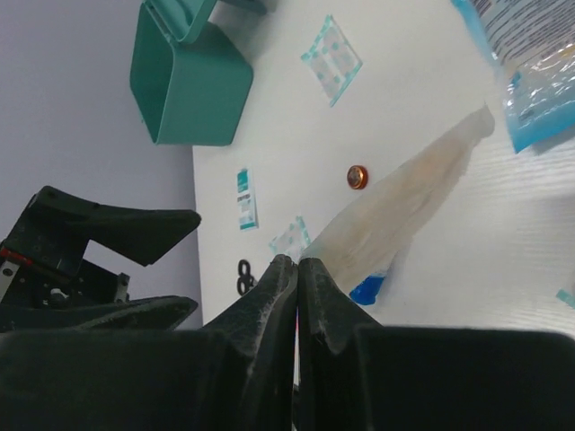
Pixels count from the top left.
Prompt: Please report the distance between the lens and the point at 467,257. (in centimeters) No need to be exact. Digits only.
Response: 32

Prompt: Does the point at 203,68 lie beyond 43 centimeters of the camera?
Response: Yep

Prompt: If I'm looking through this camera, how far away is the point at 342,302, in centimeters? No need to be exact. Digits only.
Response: 9

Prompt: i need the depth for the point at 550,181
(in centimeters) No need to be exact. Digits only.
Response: 26

